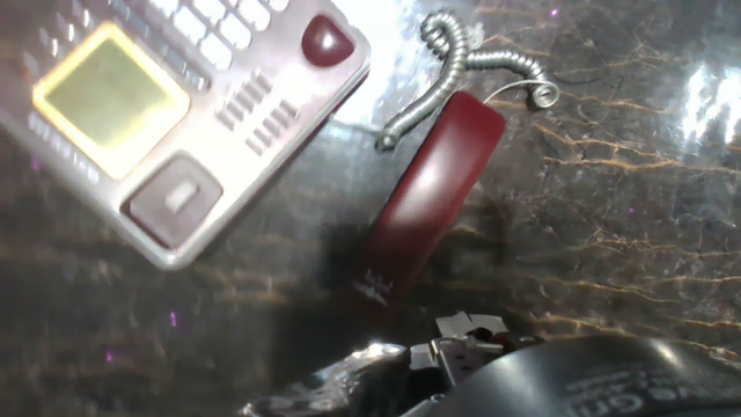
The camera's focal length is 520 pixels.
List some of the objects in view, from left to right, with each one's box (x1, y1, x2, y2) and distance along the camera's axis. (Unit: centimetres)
1. red telephone handset: [340, 93, 506, 322], 38.6 cm
2. gray coiled phone cord: [376, 12, 559, 151], 39.3 cm

